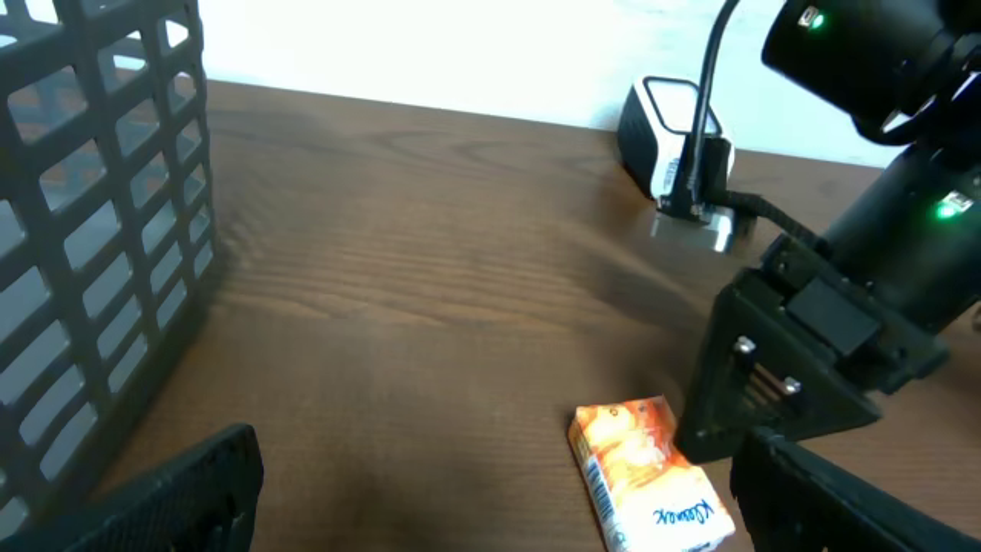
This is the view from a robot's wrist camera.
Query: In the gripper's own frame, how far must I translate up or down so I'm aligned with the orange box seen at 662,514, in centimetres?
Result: Go 12.9 centimetres down.
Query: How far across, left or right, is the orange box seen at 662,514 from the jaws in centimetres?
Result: Something like 8.0 centimetres right.
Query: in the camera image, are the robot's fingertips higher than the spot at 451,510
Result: Yes.
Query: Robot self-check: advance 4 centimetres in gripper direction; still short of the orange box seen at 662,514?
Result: yes
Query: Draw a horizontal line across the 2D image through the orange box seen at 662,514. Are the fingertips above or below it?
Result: In the 2D image, the fingertips are above the orange box seen at 662,514.
